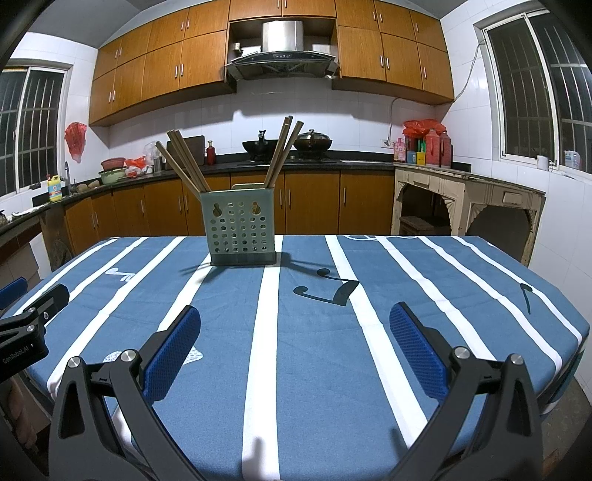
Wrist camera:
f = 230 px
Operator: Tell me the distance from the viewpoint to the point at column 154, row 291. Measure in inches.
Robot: 12.6 in
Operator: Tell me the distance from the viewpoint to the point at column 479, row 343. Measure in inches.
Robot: 7.7 in
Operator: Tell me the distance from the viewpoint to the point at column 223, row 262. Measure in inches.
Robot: 16.4 in
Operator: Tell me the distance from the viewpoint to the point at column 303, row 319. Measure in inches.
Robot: 11.0 in
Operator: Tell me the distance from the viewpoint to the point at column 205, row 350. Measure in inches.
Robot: 8.6 in
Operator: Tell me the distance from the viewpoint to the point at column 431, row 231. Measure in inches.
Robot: 45.5 in
